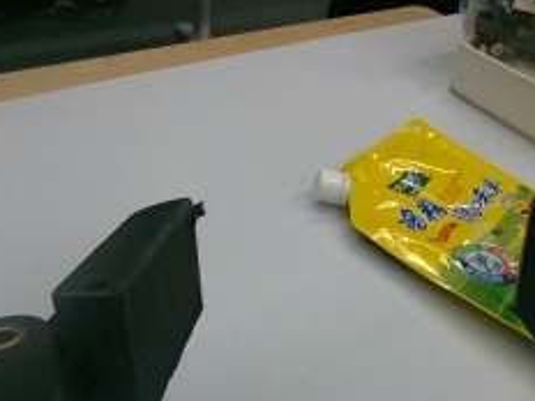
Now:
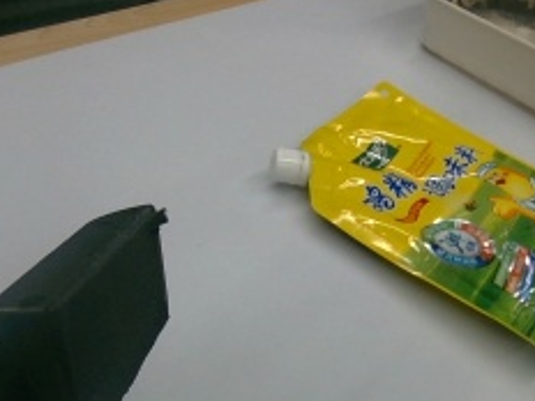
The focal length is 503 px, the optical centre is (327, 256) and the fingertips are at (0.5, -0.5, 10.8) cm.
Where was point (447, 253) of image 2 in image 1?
[476, 271]
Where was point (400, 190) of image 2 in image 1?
[431, 214]
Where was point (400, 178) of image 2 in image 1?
[431, 204]
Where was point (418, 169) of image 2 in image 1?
[448, 197]
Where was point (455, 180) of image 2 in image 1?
[482, 209]
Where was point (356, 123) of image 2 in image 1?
[391, 153]
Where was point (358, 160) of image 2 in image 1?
[393, 185]
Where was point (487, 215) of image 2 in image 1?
[513, 240]
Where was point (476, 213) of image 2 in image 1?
[502, 238]
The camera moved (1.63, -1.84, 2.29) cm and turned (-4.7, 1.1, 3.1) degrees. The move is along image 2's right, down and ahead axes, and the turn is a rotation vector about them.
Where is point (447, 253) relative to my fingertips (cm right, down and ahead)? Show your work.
Same point in image 1: (476, 271)
Lens distortion: small
With the camera's turn undone = (476, 271) rotated by (4.7, -1.1, -3.1) degrees = (465, 222)
Disparity in y = 222 - 253 = -31 px
Pixels from centre = 222 - 256 = -34 px
Depth = (focal length · move down - pixels from centre · move ahead) / disparity = (503 · (-1.84) - (-34) · 2.29) / (-31) = (-925.52 - (-77.86)) / (-31) = -847.66 / (-31) = 27.3 cm
Right of the camera = (x - centre x) · depth / focal length = (447 - 327) · 27.3 / 503 = 6.5 cm
Down from the camera = (y - centre y) · depth / focal length = (253 - 256) · 27.3 / 503 = -0.2 cm
From the fingertips = (right, down, depth) - fingertips = (6.5, -0.2, 27.3) - (0.5, -0.5, 10.8) = (6.0, 0.3, 16.5) cm
Between the fingers? no
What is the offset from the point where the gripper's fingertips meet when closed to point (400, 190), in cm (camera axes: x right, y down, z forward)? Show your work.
Same point in image 1: (431, 214)
Lens distortion: small
With the camera's turn undone = (431, 214) rotated by (4.7, -1.1, -3.1) degrees = (418, 167)
Disparity in y = 167 - 190 = -23 px
Pixels from centre = 167 - 256 = -89 px
Depth = (focal length · move down - pixels from centre · move ahead) / disparity = (503 · (-1.84) - (-89) · 2.29) / (-23) = (-925.52 - (-203.81)) / (-23) = -721.71 / (-23) = 31.4 cm
Right of the camera = (x - centre x) · depth / focal length = (400 - 327) · 31.4 / 503 = 4.6 cm
Down from the camera = (y - centre y) · depth / focal length = (190 - 256) · 31.4 / 503 = -4.1 cm
From the fingertips = (right, down, depth) - fingertips = (4.6, -4.1, 31.4) - (0.5, -0.5, 10.8) = (4.1, -3.6, 20.6) cm
Between the fingers? no
